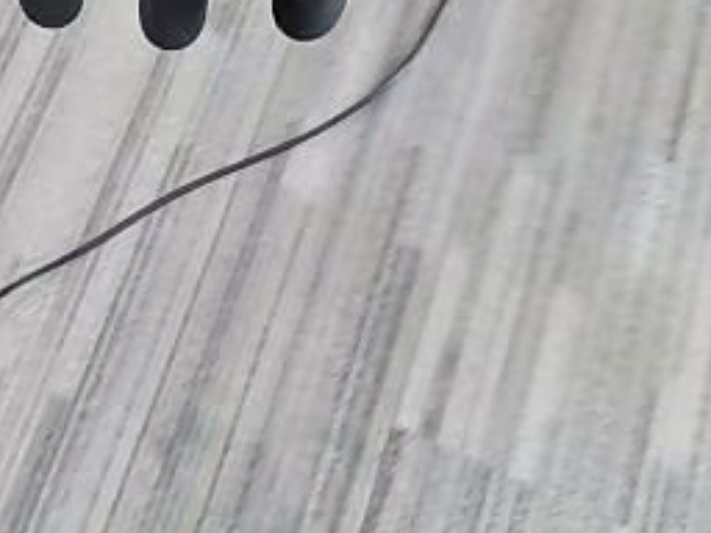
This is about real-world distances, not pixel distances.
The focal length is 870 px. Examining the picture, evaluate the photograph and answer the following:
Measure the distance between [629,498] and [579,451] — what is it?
4.5 centimetres

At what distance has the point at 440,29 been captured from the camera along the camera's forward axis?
78.1 centimetres

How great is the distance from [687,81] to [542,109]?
0.133m

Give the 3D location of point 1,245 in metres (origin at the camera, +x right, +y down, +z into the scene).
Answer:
(-0.254, -0.014, 0.603)

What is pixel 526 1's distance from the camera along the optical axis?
814 mm

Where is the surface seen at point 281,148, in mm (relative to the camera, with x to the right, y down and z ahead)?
(-57, -94, 705)

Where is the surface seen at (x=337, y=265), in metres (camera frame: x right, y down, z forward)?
(-0.015, -0.001, 0.692)

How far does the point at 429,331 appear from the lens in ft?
2.296

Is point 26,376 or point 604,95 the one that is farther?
point 604,95

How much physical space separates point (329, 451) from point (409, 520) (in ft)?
0.231

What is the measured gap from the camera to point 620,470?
71.5 cm

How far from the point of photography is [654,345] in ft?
2.479

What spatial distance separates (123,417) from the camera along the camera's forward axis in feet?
1.982

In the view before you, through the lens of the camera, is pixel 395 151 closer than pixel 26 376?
No

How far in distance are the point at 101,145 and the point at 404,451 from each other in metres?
0.316

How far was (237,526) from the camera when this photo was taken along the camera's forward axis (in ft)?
2.015

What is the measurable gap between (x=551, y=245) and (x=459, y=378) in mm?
137

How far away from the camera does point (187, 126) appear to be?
0.681 metres

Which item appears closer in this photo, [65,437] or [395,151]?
[65,437]

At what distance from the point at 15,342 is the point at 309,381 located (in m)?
0.216

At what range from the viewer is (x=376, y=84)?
748 millimetres
